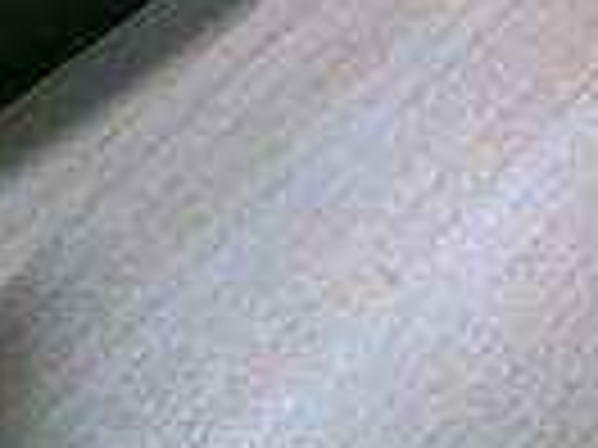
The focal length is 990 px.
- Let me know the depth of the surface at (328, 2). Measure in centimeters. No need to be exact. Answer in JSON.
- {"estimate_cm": 12}
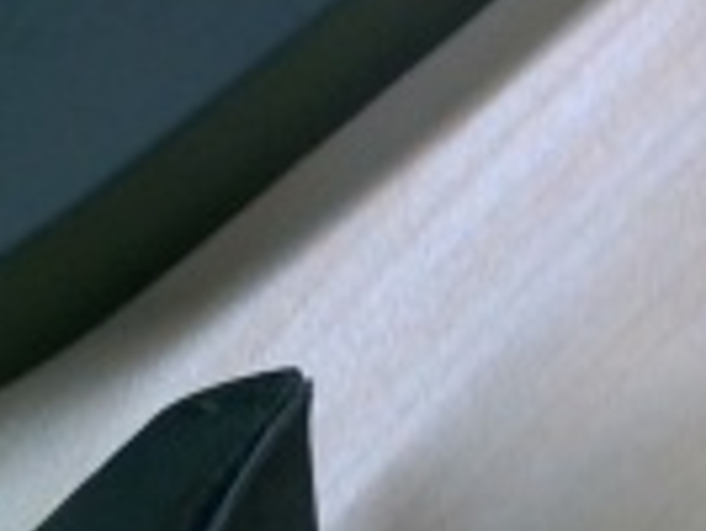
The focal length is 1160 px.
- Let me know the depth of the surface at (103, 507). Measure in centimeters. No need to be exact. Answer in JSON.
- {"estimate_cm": 8}
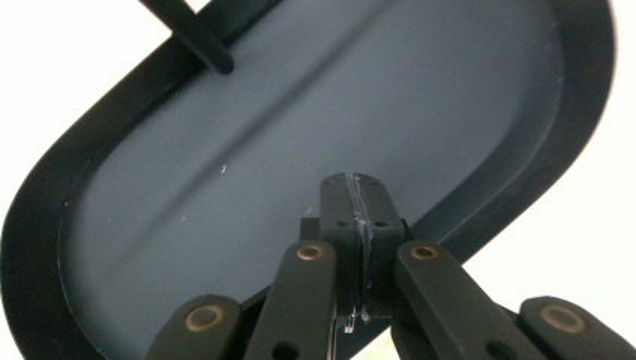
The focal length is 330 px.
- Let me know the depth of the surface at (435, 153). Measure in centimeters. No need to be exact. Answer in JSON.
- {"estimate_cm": 17}
